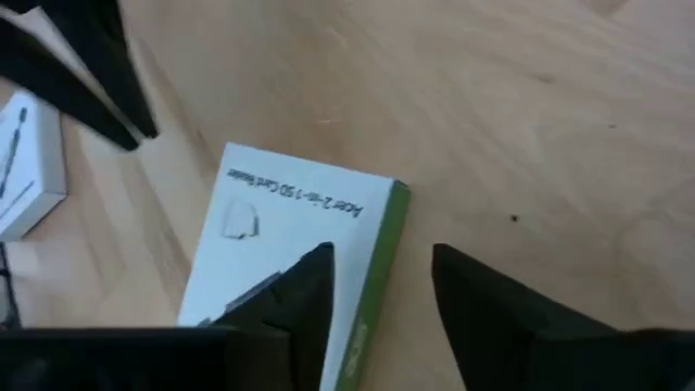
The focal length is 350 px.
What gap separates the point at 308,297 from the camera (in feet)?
0.228

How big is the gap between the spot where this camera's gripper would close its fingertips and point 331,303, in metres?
0.024

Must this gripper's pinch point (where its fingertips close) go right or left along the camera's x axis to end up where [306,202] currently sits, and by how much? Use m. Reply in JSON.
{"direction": "left", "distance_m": 0.026}

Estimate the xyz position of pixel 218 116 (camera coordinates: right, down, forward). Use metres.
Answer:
(-0.067, -0.041, 0.178)

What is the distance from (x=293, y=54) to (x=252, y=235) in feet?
0.270

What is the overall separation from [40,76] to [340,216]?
4.61 inches

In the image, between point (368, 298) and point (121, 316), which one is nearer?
point (368, 298)

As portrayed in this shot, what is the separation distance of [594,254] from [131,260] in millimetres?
221

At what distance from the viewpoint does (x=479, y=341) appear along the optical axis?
0.246ft

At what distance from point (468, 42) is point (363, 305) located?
0.094 m

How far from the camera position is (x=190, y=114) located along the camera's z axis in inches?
7.52

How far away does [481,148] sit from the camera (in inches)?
4.35

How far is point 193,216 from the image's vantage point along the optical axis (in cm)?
17.8

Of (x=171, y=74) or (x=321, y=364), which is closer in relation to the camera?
(x=321, y=364)

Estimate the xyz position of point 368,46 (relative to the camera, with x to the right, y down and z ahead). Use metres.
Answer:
(0.008, -0.059, 0.137)

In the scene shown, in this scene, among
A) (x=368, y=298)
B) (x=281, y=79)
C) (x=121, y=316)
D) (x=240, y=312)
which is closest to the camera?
(x=240, y=312)

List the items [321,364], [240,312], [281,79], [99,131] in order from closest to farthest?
1. [240,312]
2. [321,364]
3. [99,131]
4. [281,79]

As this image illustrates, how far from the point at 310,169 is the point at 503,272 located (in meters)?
0.072

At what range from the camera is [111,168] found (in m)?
0.227

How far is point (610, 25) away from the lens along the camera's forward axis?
3.81 inches

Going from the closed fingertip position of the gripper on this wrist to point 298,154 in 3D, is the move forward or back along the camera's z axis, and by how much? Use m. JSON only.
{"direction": "forward", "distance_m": 0.039}

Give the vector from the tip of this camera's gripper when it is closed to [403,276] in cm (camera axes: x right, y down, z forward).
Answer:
(0.8, 0.8, 0.9)

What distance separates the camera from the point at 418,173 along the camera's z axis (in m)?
0.120

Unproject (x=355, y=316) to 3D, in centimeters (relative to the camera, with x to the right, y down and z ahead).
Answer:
(0.2, 3.8, 11.1)

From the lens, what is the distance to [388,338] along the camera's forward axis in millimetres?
118

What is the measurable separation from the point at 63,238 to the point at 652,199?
32.7 centimetres

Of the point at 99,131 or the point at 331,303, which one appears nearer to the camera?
the point at 331,303
